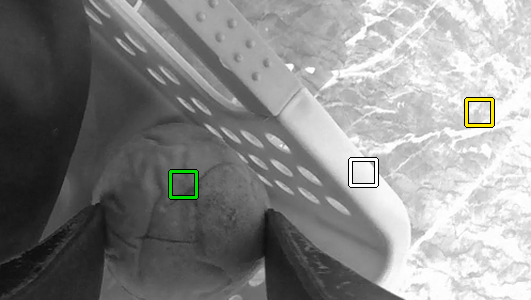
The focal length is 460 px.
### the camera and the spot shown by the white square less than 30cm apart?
yes

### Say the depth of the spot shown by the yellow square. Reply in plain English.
It's 26.2cm away.

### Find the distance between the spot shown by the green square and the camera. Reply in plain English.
Depth: 12.9cm.

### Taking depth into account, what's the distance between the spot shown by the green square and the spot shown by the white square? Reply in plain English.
About 4.9cm, straight-line.

